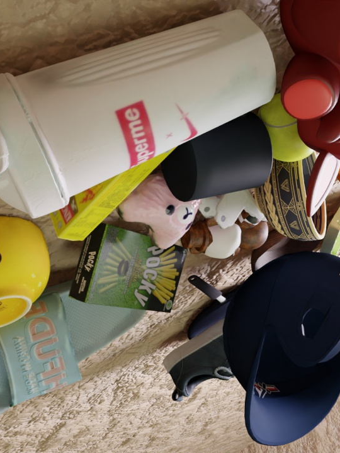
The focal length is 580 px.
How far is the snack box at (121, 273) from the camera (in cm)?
63.3
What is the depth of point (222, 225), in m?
0.65
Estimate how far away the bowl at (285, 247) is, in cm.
83.1
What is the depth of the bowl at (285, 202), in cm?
61.9
